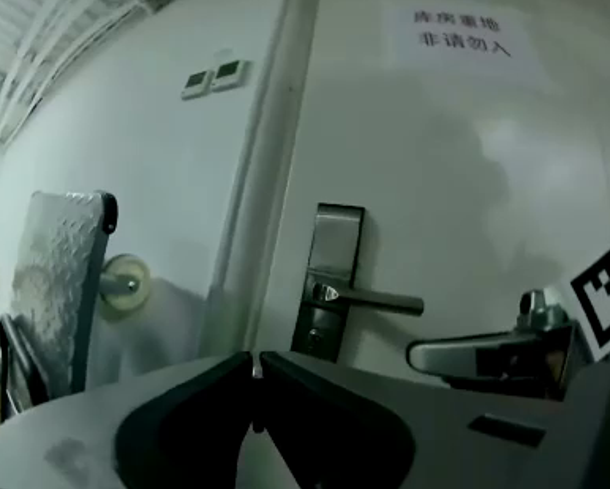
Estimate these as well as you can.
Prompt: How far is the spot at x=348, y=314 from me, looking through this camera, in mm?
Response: 339 millimeters

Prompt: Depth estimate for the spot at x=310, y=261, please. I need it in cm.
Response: 35.2 centimeters

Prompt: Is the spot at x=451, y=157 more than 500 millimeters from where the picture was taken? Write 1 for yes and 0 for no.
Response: 0

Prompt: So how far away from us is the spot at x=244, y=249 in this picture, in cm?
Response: 39.6 centimeters

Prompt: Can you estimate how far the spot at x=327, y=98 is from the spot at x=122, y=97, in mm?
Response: 851 millimeters

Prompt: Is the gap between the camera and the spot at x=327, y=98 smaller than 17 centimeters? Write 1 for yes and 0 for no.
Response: 0

